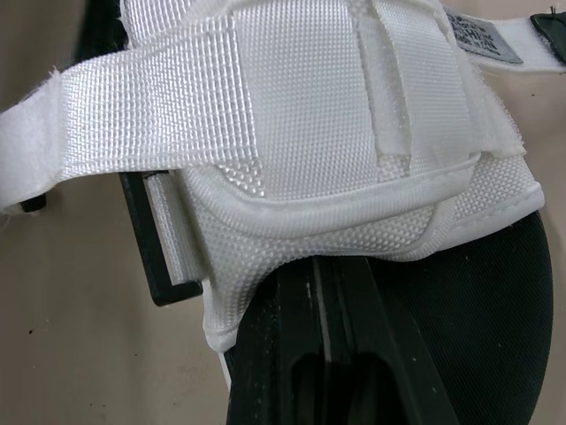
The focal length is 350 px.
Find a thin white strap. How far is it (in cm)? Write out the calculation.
Position in the image: (162, 105)
Edge pixels: (105, 57), (128, 170)
Size in pixels = √((128 − 105)² + (170 − 57)²) = 115 px
Actual size ≈ 2.4 cm
Distance = focal length × actual size / size in pixels = 350 × 2.4 / 115 = 7.3 cm
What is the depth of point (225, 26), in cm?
6.5
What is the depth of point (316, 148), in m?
0.066
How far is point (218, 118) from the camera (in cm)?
6.5
